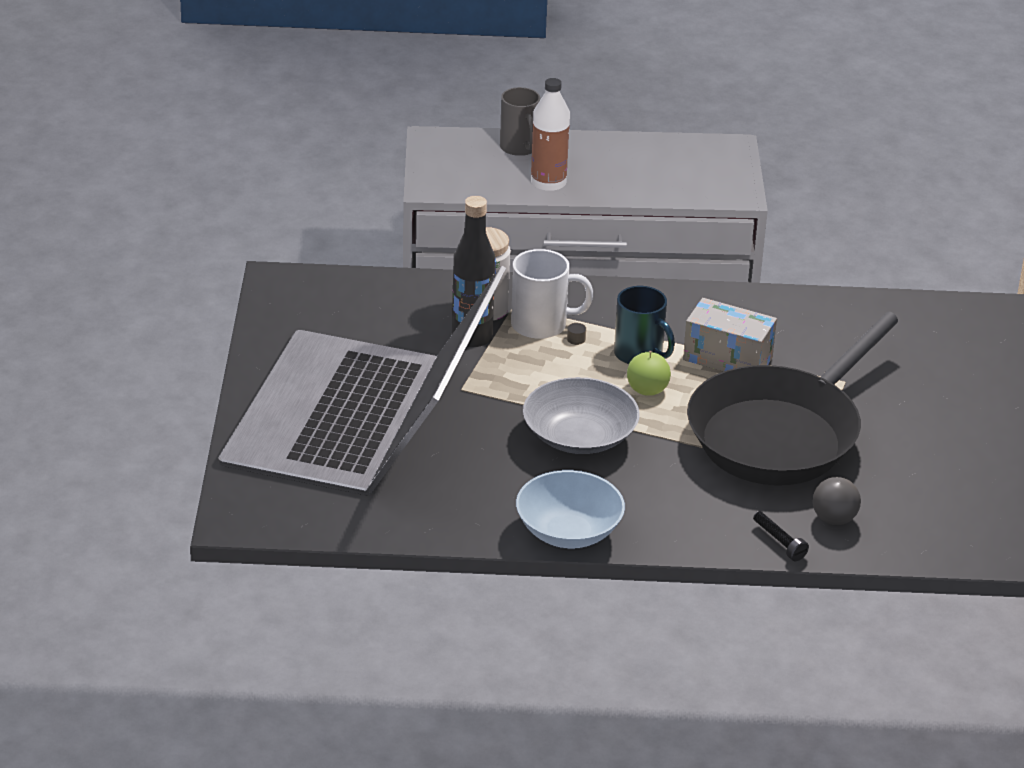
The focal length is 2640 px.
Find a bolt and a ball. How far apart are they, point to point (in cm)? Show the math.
Bolt: pixel (784, 538), depth ~ 347.4 cm
Ball: pixel (836, 501), depth ~ 349.1 cm
Gap across the image ~ 8.5 cm
Depth gap = 349.1 - 347.4 = 1.7 cm
Total distance = sqrt(gap across the image**2 + depth gap**2) = sqrt(8.5**2 + 1.7**2) = 8.7 cm
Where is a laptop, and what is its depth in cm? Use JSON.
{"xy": [344, 407], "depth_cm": 368.6}
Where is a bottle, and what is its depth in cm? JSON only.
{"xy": [473, 271], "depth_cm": 375.4}
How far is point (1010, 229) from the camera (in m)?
5.687
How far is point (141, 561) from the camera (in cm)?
471.8
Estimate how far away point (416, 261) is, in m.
4.888
